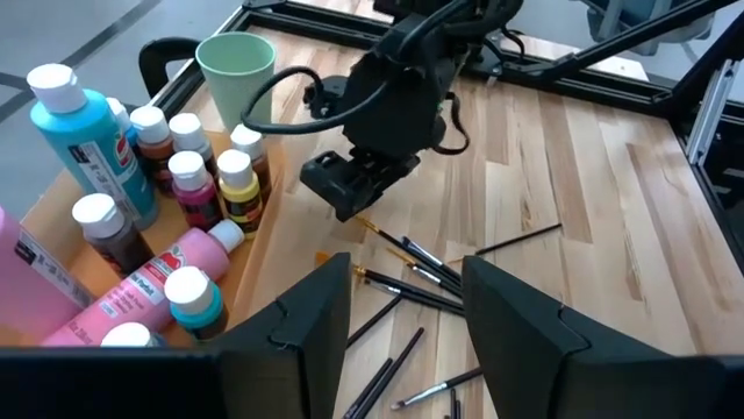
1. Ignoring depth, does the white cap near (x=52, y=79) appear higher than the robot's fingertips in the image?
yep
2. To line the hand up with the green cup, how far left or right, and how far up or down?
6.8 in to the left / 3.1 in up
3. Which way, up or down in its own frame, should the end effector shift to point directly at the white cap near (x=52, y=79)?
up
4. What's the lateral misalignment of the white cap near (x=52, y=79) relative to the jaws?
9.1 in to the left
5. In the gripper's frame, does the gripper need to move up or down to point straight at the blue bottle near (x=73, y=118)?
up
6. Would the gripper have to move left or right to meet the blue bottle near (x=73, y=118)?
left
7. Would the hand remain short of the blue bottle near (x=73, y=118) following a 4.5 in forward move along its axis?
yep
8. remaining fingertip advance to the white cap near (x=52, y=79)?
roughly 6.9 in
